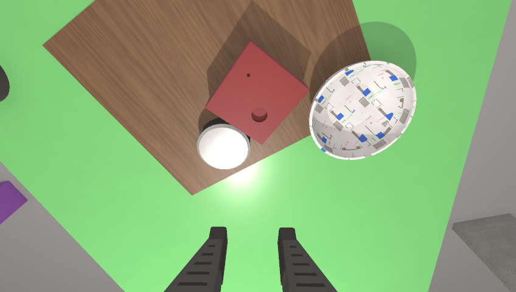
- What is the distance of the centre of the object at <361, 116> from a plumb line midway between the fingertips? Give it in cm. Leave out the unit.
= 16.4
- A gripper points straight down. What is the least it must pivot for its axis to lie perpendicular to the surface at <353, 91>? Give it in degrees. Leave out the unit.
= 0
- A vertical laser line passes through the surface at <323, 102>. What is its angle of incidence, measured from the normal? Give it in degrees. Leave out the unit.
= 33
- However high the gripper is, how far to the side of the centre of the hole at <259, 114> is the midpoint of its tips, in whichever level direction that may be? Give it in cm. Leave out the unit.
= 2.3
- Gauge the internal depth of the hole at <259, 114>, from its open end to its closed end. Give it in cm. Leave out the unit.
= 0.7
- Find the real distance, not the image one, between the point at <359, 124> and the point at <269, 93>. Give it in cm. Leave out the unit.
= 17.6
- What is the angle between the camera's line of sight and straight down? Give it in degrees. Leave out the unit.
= 30
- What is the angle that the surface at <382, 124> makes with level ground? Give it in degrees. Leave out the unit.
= 41
